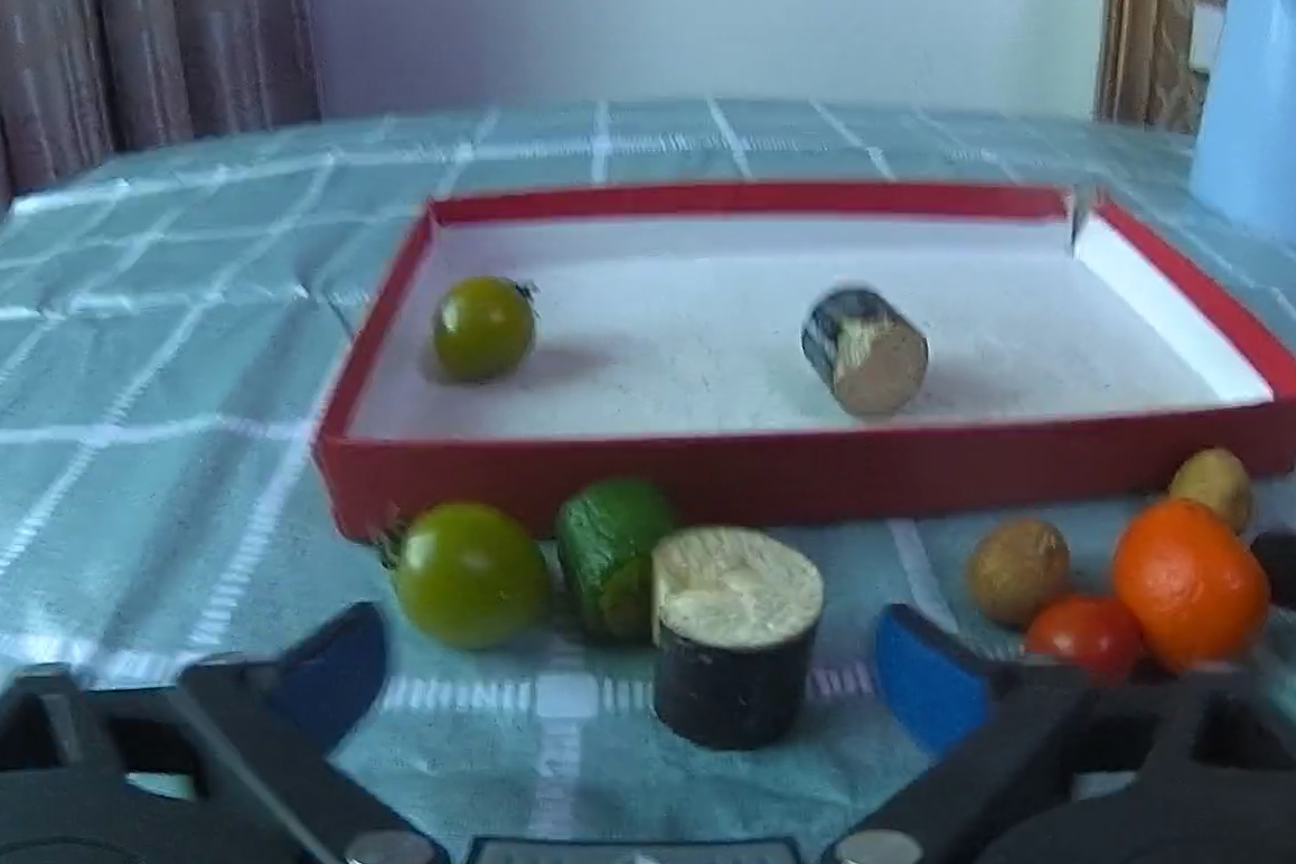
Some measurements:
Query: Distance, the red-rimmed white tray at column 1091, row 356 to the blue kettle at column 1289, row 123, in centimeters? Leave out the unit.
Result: 33.5
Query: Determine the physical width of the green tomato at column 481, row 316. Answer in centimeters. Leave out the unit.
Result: 3.4
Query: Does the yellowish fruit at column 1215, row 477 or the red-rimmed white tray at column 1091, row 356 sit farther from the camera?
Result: red-rimmed white tray
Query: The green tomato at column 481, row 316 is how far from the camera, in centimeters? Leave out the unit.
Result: 27.2
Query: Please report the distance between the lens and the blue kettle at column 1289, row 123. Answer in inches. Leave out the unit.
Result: 16.2
